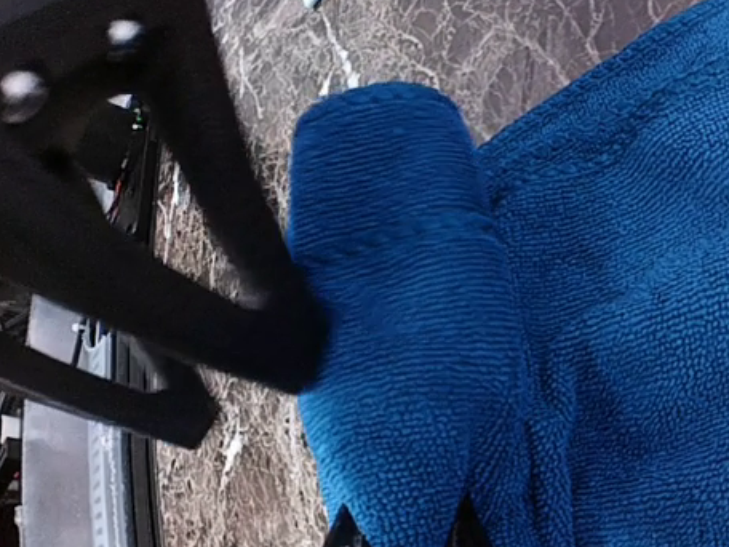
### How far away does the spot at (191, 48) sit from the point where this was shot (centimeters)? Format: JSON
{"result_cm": 8.5}

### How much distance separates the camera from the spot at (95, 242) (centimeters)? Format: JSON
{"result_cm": 6.6}

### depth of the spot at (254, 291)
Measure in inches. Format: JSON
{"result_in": 3.7}

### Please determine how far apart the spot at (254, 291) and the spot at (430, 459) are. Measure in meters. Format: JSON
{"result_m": 0.041}

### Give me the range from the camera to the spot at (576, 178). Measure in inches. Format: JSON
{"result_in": 4.4}

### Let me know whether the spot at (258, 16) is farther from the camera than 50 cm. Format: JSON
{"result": false}

